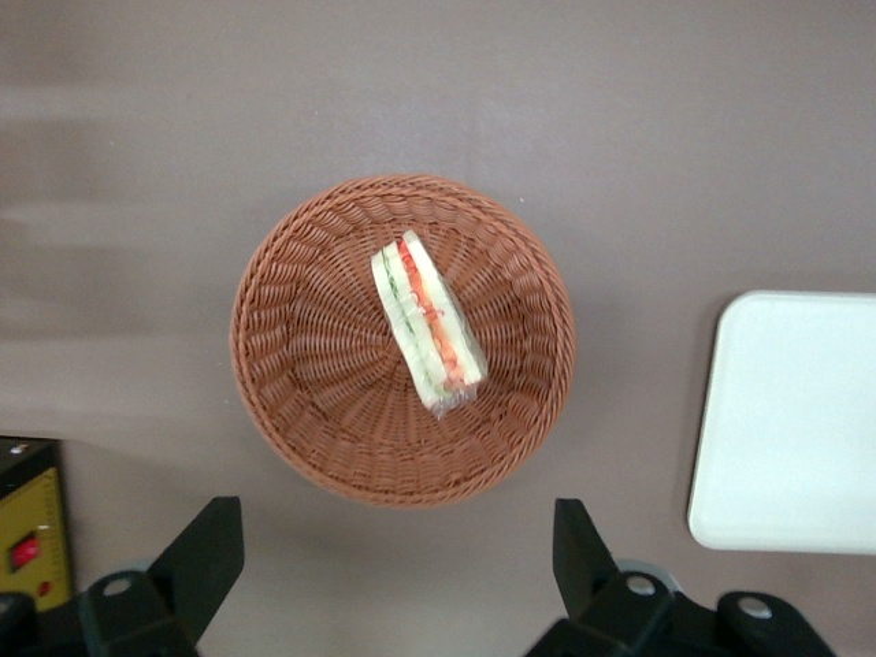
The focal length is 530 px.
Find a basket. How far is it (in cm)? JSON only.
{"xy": [301, 359], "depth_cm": 49.9}
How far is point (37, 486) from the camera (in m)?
0.503
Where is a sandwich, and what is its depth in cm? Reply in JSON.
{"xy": [429, 325], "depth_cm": 40.0}
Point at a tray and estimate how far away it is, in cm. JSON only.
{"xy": [794, 418], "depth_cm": 51.7}
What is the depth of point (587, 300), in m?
0.494
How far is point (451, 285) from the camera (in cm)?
47.1
